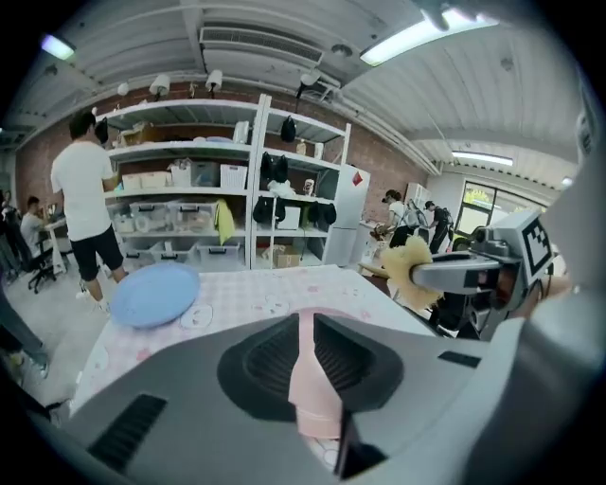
The depth of the sponge at pixel [400, 261] is 0.16 metres.
The estimated depth of the surface at [172, 196] from the camera is 1.18 metres.
The distance from the surface at [344, 165] to the sponge at pixel [400, 261] is 1.72 metres.
